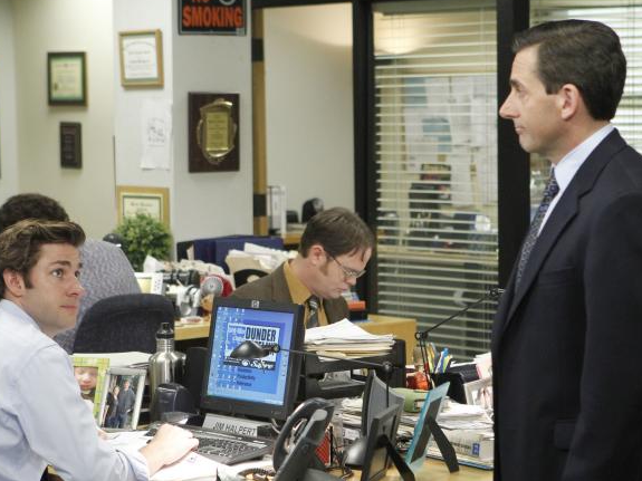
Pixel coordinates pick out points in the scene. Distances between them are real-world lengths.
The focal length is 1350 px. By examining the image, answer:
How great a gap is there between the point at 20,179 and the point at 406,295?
3951 millimetres

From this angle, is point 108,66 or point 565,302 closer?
point 565,302

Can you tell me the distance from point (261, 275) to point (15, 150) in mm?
4118

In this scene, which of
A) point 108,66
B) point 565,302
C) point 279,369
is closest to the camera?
point 565,302

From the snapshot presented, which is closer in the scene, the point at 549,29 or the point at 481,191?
the point at 549,29

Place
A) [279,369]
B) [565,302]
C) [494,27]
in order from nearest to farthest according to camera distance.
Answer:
[565,302], [279,369], [494,27]

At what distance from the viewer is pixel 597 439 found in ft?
7.73

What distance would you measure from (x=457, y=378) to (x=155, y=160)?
12.5ft

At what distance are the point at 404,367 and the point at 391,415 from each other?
30.3 inches

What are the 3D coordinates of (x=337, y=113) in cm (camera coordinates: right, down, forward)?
(12, -91, 965)

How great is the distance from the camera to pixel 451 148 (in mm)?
7024

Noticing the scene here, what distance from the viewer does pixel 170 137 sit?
7.37 m

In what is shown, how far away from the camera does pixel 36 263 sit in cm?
326

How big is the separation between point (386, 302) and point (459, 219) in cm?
69

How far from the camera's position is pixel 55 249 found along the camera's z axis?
3284 mm

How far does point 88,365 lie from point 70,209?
5.81 meters

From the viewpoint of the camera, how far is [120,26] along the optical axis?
7594mm

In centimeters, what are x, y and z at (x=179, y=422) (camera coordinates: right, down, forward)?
(-40, 51, 381)

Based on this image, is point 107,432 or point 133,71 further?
point 133,71

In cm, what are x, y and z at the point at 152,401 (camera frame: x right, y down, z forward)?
(-49, 47, 393)

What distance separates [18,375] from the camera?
311 centimetres

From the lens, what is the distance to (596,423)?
236cm

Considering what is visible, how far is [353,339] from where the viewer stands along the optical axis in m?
3.82
